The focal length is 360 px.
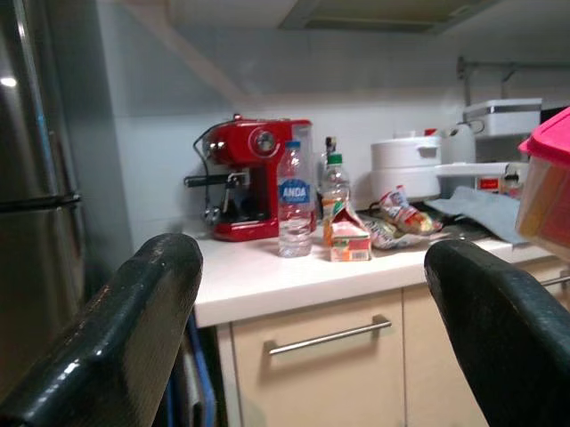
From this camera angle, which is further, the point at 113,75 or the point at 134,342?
the point at 113,75

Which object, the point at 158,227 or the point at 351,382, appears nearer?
the point at 351,382

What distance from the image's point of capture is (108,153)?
35.03 inches

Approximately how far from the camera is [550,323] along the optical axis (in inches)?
2.39

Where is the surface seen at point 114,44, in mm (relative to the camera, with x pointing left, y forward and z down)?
(416, 874, -412)

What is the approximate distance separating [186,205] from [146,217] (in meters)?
0.107

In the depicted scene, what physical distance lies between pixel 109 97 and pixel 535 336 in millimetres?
997

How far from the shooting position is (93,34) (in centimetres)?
85.3

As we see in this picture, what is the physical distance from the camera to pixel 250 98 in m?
0.999

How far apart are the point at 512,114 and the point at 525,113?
4.7 centimetres

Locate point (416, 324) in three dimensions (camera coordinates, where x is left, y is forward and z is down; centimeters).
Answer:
(-21.7, 60.4, 18.3)

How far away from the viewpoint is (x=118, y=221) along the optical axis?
36.10 inches

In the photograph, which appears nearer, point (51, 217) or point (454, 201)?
point (51, 217)

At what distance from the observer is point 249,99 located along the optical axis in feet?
3.276

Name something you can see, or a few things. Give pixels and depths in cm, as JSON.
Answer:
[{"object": "bottle", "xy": [294, 212], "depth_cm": 65.2}, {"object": "red coffee machine", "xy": [253, 179], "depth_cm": 91.4}]

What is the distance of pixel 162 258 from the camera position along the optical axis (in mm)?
80

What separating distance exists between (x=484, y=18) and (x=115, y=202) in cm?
117.5

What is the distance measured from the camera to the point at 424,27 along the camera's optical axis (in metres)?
1.095
